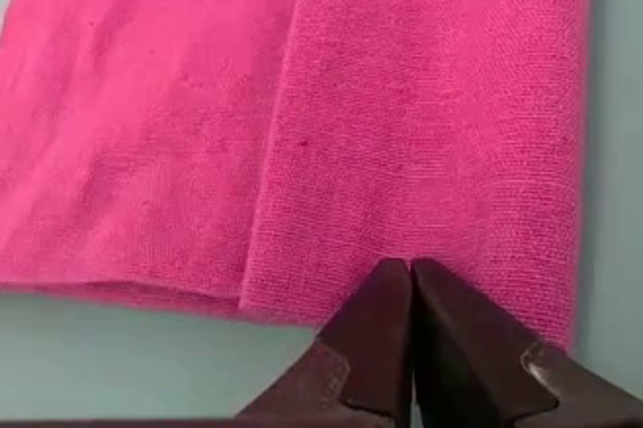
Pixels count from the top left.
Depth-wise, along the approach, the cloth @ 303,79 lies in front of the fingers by 0.035 m.
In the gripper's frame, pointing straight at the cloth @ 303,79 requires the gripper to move up.
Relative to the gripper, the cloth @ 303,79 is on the left.
